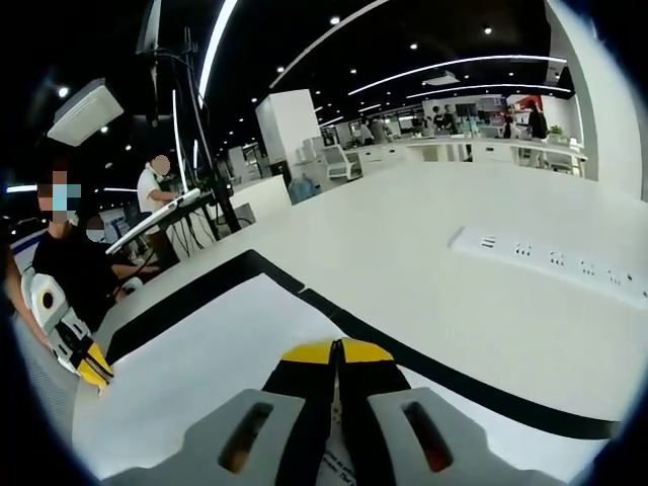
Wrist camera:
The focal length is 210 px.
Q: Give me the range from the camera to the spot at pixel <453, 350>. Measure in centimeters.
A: 10.2 centimetres
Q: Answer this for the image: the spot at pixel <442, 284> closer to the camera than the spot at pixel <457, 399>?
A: no
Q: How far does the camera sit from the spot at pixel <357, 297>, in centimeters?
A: 17.4 centimetres
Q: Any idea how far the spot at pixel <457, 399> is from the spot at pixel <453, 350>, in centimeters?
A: 3.3 centimetres
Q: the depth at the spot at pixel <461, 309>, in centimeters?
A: 12.8 centimetres
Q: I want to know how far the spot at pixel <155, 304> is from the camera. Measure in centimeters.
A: 24.9 centimetres
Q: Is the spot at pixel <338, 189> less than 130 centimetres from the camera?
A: yes
